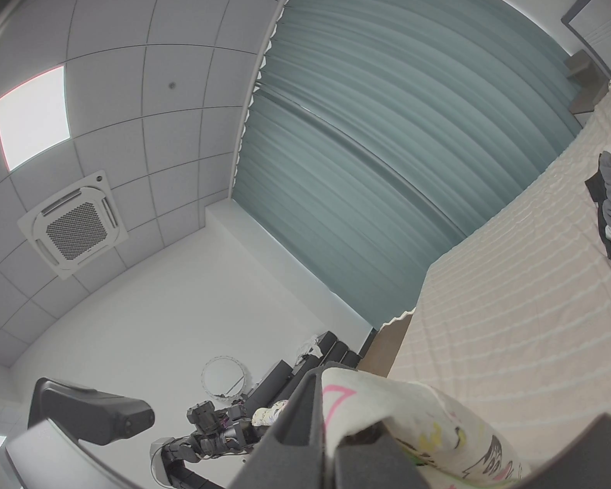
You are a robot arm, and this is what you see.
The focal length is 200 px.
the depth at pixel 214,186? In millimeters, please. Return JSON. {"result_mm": 2667}
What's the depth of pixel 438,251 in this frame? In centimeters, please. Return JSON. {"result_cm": 153.1}
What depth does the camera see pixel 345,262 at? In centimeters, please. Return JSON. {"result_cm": 226.4}
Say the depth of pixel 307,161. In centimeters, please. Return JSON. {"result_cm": 198.3}
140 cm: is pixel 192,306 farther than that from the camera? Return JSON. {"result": true}
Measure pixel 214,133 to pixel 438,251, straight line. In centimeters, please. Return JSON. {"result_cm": 263.9}
